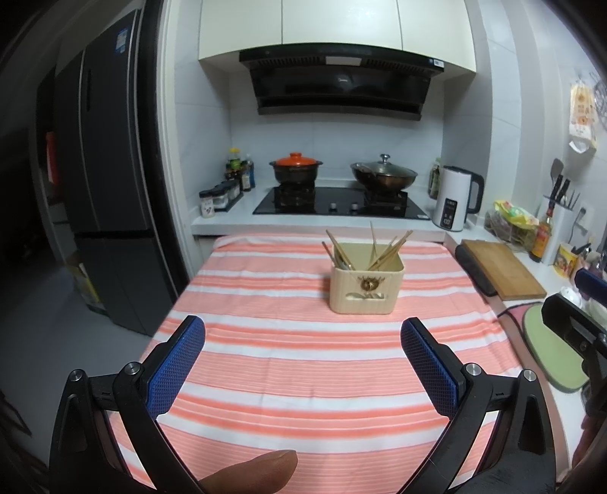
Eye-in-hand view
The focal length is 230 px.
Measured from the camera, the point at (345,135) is 118.5cm away.
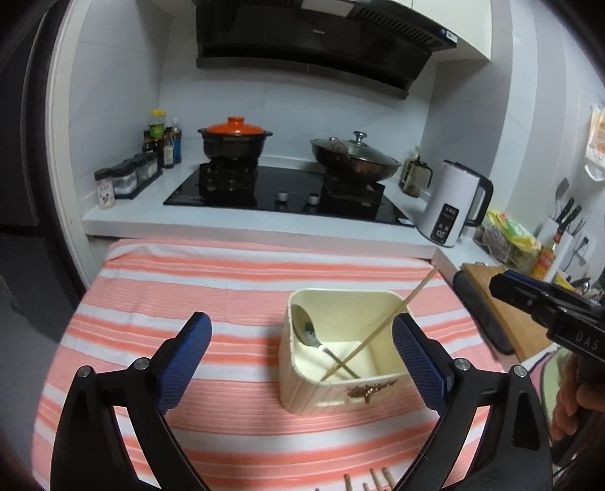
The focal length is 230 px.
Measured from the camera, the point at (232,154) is 65.1cm away.
